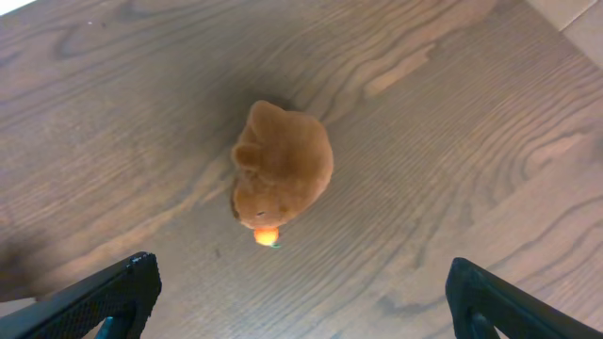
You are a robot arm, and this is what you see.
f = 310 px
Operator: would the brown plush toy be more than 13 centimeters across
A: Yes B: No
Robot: B
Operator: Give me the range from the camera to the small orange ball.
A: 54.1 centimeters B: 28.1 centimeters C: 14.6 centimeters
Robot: B
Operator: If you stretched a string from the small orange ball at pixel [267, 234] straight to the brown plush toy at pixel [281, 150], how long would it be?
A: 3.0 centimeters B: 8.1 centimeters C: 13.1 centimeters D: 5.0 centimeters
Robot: B
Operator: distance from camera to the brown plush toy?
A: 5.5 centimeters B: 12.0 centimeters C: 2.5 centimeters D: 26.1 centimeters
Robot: D
